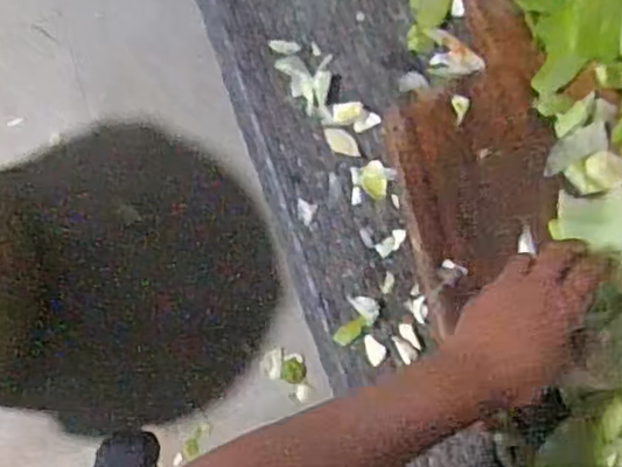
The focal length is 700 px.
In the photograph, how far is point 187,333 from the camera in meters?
1.278

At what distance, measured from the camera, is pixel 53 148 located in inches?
51.52

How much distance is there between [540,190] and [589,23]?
0.135 meters

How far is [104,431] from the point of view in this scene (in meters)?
1.202

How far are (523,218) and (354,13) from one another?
0.227 meters

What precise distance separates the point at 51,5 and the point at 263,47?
2.941 ft

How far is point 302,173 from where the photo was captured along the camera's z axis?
2.018ft

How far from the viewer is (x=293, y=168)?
61.5 cm

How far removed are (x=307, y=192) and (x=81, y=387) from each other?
2.637 feet

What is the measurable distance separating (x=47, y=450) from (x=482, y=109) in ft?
3.150

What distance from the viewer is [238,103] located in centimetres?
63.5

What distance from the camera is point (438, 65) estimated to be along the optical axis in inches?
25.36

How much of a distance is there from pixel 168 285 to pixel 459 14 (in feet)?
2.641

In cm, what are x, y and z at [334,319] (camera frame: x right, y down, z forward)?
(1.7, 7.5, 60.0)

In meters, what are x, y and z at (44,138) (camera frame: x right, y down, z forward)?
(-0.506, -0.177, 1.310)

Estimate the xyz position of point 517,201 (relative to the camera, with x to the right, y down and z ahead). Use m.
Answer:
(0.163, -0.022, 0.609)

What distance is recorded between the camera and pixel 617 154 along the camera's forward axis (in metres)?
0.621

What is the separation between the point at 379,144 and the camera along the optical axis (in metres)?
0.626
